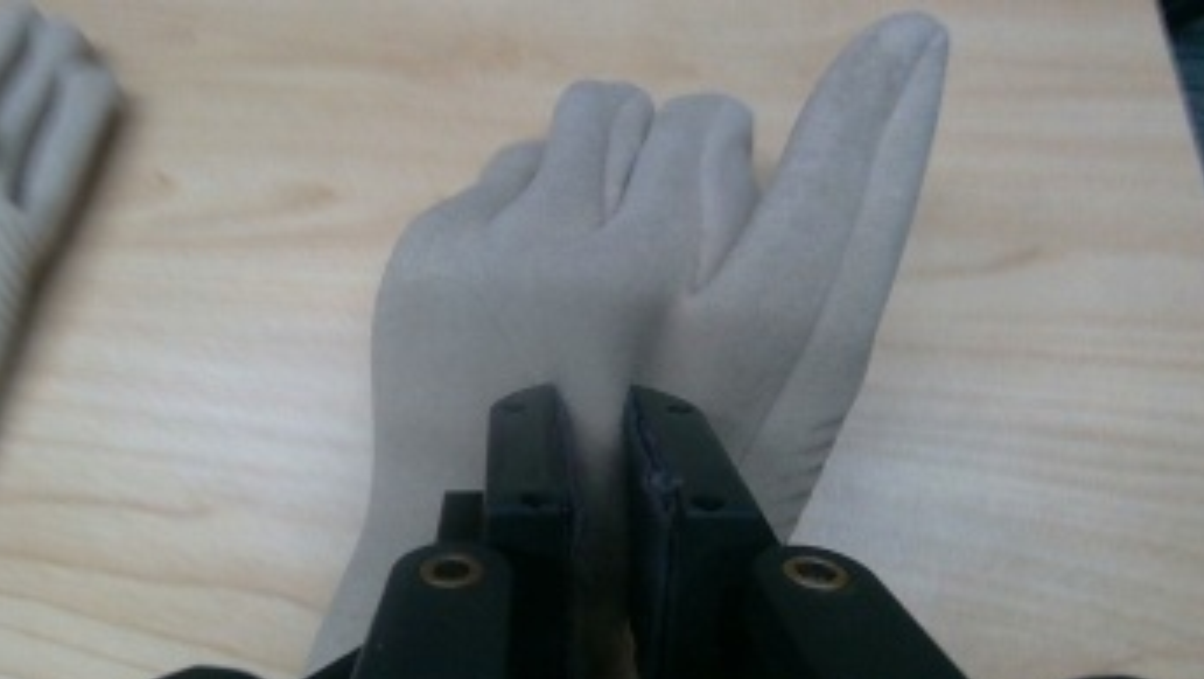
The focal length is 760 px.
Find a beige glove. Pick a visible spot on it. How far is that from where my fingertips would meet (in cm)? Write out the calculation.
Where the fingertips would meet: pixel (573, 463), depth ≈ 11.2 cm
Beige glove: pixel (614, 271), depth ≈ 16.3 cm
Forward = object depth - fingertip depth = 16.3 - 11.2 = 5.1 cm
Right of the fingertips ≈ 1.3 cm
Down from the fingertips ≈ -3.8 cm
Distance = sqrt(forward^2 + right^2 + down^2) = sqrt(5.1^2 + 1.3^2 + (-3.8)^2) = 6.5 cm
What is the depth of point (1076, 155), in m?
0.197
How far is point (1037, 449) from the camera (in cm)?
16.2
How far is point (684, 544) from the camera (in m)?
0.076
